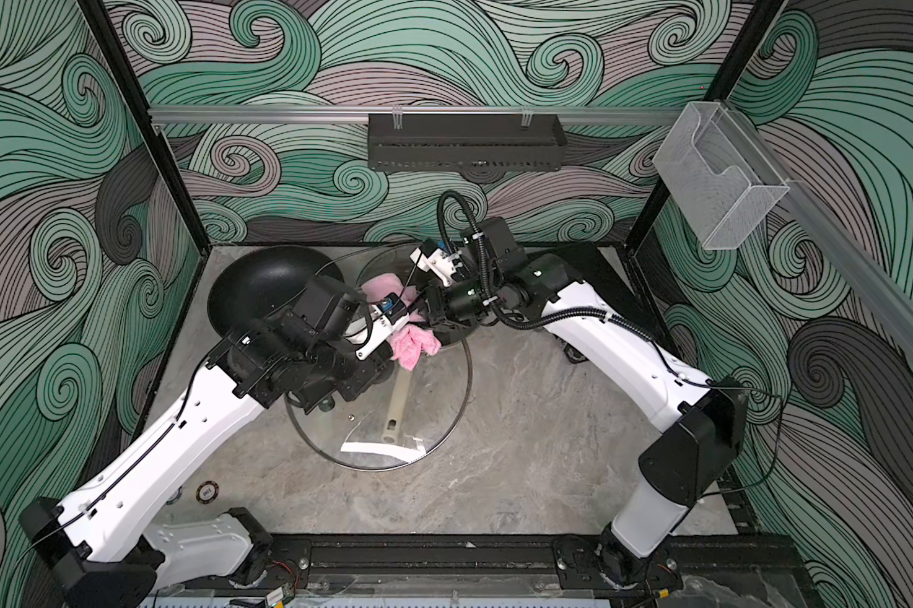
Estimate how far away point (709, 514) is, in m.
0.797
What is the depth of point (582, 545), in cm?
75.9
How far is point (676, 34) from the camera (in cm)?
86.1
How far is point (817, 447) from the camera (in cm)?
73.2
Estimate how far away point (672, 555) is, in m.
0.754
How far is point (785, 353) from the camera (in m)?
0.794
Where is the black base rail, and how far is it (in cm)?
(569, 560), 73.3 cm
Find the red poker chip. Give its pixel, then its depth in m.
(207, 491), 0.826 m
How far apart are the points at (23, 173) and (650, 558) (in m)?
1.069
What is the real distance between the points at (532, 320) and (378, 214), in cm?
70.4
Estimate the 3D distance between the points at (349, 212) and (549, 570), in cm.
88.2
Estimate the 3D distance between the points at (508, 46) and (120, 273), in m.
0.900
